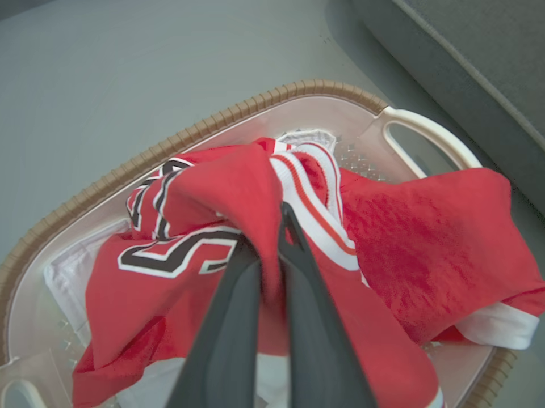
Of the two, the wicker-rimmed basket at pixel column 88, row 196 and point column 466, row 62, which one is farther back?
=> Point column 466, row 62.
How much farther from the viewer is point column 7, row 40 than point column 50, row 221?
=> Around 7.5 inches.
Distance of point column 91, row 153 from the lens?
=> Around 12.5 inches.
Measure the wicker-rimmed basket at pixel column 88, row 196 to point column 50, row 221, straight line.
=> Around 1.0 inches.
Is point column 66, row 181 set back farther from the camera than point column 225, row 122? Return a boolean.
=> True
